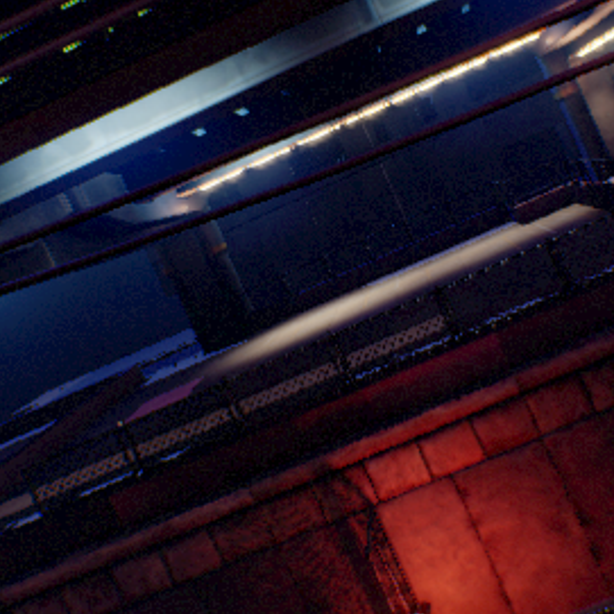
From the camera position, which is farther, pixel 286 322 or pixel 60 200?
pixel 286 322

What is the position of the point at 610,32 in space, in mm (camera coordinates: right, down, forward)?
(12003, -10825, 26606)

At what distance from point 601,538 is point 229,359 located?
821 inches

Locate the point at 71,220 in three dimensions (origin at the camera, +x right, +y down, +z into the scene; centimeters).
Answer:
(-88, -34, 277)

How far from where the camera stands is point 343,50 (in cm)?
1528

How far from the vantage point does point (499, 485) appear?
1550cm

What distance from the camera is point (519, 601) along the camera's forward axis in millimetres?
15928

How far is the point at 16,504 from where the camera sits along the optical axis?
25005mm

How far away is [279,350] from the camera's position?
30.2m

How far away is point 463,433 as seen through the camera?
1534cm

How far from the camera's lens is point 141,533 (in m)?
16.5

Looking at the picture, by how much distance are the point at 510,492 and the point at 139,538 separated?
25.9 ft

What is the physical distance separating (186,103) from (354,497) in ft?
29.7

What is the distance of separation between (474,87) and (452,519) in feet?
118

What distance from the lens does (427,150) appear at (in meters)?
48.0

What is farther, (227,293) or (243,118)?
(227,293)

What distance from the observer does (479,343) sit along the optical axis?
15.1 meters

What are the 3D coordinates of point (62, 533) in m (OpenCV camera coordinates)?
(-5.28, 4.79, 17.17)

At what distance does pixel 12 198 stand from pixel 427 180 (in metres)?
36.2

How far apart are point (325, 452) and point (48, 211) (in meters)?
11.0

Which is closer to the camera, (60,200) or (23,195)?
(23,195)

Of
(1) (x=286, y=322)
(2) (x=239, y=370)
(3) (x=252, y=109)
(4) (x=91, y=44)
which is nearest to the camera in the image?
(4) (x=91, y=44)

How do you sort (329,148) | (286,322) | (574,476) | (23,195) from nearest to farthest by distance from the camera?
1. (574,476)
2. (23,195)
3. (286,322)
4. (329,148)
